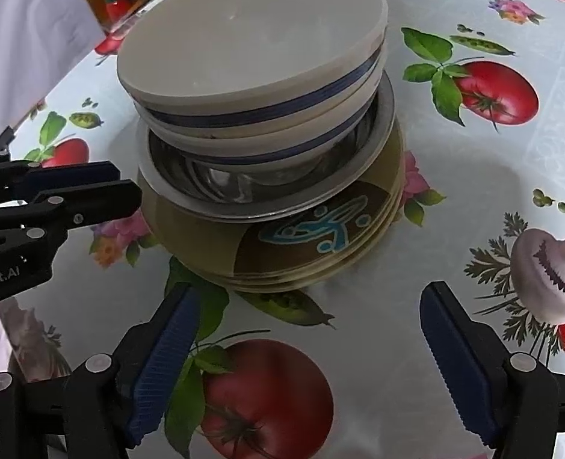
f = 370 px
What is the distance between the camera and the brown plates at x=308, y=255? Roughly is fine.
6 in.

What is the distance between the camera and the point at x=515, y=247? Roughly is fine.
7 in.

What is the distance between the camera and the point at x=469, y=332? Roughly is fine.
3 in.

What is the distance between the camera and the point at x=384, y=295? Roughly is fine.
7 in.

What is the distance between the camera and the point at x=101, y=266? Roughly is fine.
9 in.

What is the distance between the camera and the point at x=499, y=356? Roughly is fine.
3 in.

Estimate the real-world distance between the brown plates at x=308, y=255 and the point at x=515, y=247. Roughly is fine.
5 in.

